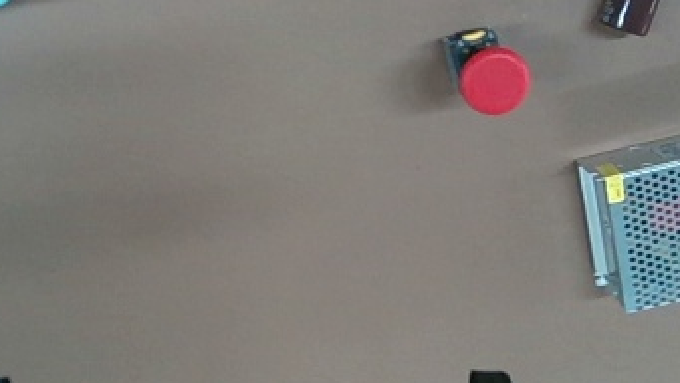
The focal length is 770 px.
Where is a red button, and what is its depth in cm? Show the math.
Pixel: (496, 72)
Edges: (460, 80), (530, 80)
Size in the image = 530 - 460 = 70 px
True size ≈ 3.9 cm
Distance = focal length * true size / size in the image = 770 * 3.9 / 70 = 42.9 cm
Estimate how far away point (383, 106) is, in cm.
50.6
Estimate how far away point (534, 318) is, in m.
0.55
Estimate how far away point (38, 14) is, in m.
0.49
